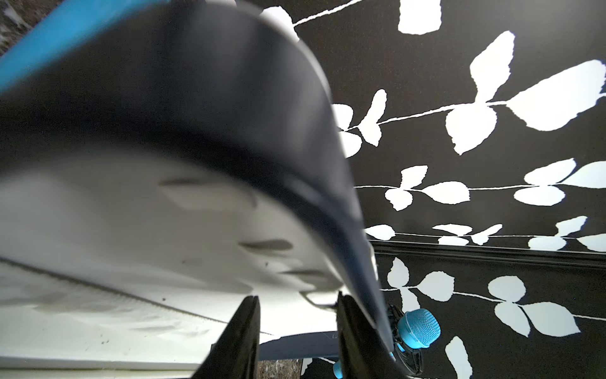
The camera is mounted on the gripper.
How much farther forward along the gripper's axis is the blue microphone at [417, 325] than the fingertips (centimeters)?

13.9 cm.

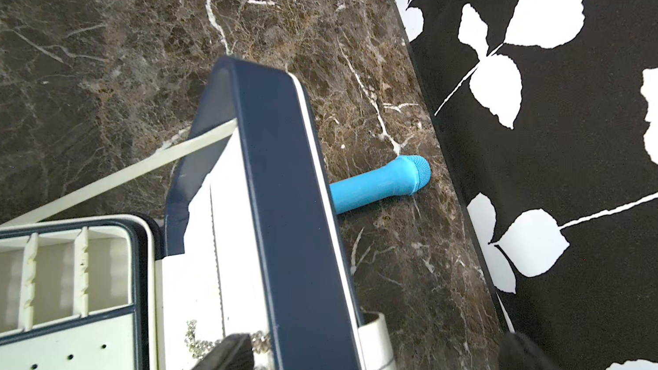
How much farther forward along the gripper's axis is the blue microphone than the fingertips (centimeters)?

25.7 cm.

